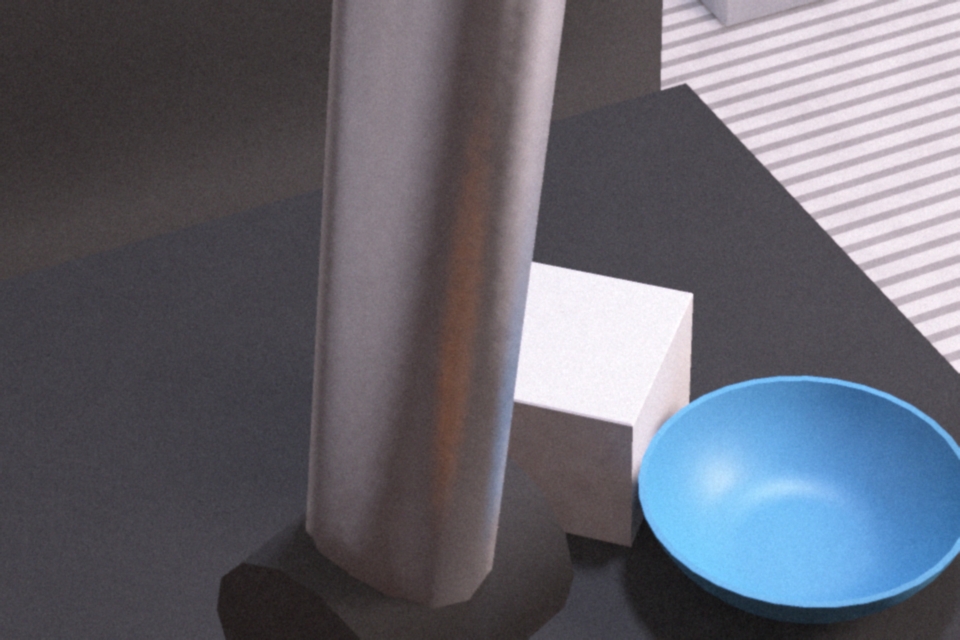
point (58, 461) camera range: 1.16 m
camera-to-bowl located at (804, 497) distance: 1.13 m
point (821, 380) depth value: 1.13 m
